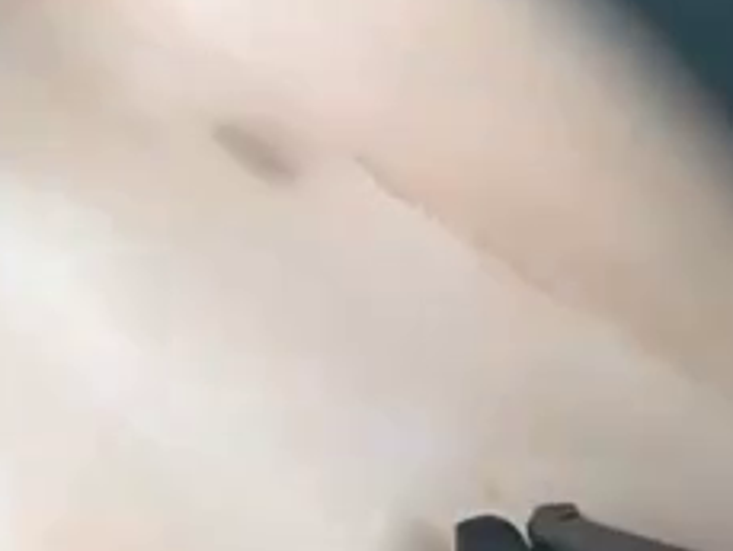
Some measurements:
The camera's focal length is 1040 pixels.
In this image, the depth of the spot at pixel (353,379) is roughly 14 cm.
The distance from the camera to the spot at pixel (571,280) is 12 cm.
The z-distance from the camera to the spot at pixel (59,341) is 18 cm.
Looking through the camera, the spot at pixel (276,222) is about 16 cm away.
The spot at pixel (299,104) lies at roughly 16 cm from the camera.
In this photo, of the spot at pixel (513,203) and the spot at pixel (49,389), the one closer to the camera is the spot at pixel (513,203).
